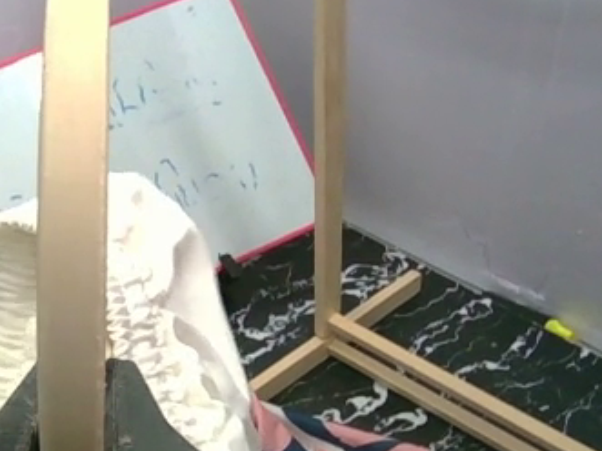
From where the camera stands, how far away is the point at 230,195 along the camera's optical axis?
0.872 m

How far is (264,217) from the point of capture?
883mm

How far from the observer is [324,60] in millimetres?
627

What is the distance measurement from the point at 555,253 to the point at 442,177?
138 millimetres

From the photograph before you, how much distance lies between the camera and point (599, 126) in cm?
74.6

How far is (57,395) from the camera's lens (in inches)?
3.17

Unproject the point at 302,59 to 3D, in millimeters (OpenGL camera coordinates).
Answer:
(-3, 194, -963)

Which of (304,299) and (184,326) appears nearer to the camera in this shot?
(184,326)

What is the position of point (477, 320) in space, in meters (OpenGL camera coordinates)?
(0.169, -0.096, -0.832)

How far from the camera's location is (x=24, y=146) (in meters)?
0.795

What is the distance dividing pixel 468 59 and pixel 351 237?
0.810ft

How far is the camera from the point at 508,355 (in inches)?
31.04

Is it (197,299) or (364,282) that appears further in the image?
(364,282)

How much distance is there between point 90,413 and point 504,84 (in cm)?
75.5

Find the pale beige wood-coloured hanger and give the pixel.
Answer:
(75,202)

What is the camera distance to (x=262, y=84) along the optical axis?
90.8 centimetres

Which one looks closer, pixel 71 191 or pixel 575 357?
pixel 71 191

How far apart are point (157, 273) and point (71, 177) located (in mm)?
168
